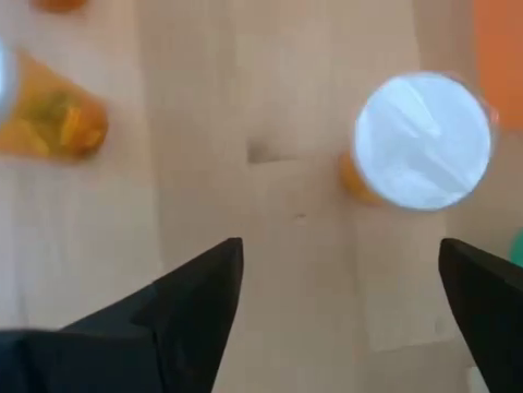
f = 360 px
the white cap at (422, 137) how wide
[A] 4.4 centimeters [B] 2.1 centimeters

[A] 4.4 centimeters

